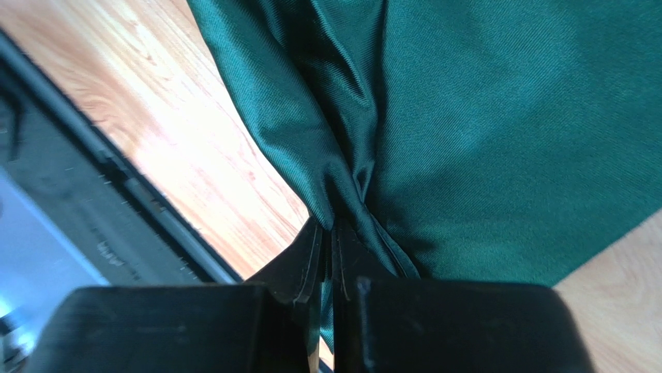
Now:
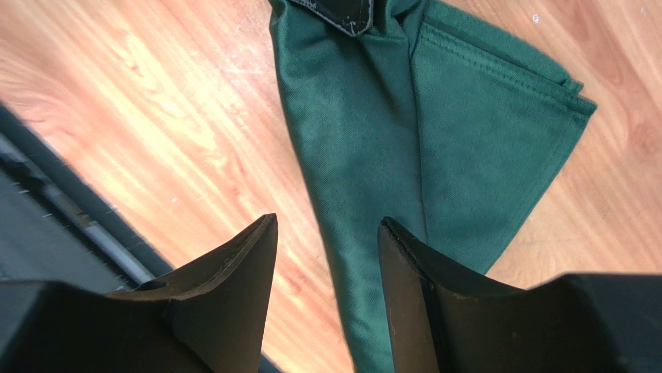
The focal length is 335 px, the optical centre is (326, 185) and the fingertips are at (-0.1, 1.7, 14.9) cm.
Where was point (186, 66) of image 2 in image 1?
[185, 46]
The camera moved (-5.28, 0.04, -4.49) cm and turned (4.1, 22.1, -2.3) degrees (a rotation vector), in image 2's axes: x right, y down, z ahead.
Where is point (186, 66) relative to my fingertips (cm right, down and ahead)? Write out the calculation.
In image 1: (185, 46)
Lens distortion: small
Without the rotation = (185, 46) rotated by (-4.1, -22.1, 2.3) degrees = (9, 28)
Shift in x = 9 - 186 = -177 px
Pixels from centre = 9 - 326 = -317 px
Depth = (focal length · move right - pixels from centre · move ahead) / shift = (335 · (-5.28) - (-317) · (-4.49)) / (-177) = (-1768.8 - 1423.33) / (-177) = -3192.13 / (-177) = 18.0 cm
Right of the camera = (x - centre x) · depth / focal length = (186 - 326) · 18.0 / 335 = -7.5 cm
Down from the camera = (y - centre y) · depth / focal length = (66 - 185) · 18.0 / 335 = -6.4 cm
Offset = (right, down, depth) - fingertips = (-7.5, -6.4, 18.0) - (-0.1, 1.7, 14.9) = (-7.4, -8.1, 3.1) cm
Would closing now pinch that exact spot? no
